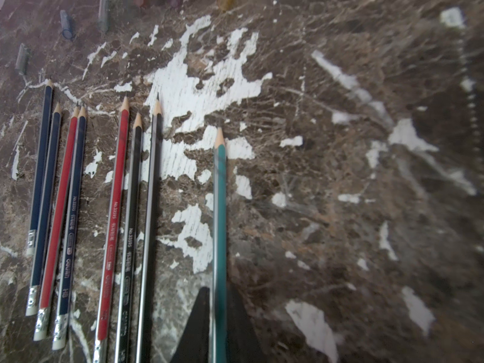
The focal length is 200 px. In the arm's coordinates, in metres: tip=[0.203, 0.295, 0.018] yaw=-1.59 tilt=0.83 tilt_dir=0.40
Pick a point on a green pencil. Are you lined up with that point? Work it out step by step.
Green pencil: at (219, 204)
Going straight down, the gripper lands at: (226, 293)
Gap right in the image ~ -0.002 m
Gap up in the image ~ 0.043 m
Image right, in the arm's axes = (cos(yaw), sin(yaw)) = (cos(-1.59), sin(-1.59)) = (-0.019, -1.000)
Image up, in the arm's axes = (-sin(yaw), cos(yaw)) = (1.000, -0.019)
Move = gap right * image right + gap up * image up = -0.002 * (-0.019, -1.000) + 0.043 * (1.000, -0.019) = (0.043, 0.001) m
Target = tip + move = (0.203, 0.295) + (0.043, 0.001) = (0.246, 0.296) m
Length of the move = sqrt(0.043**2 + 0.001**2) = 0.043 m
Lined up (within 0.02 m)? 0.043 >= 0.02, so no
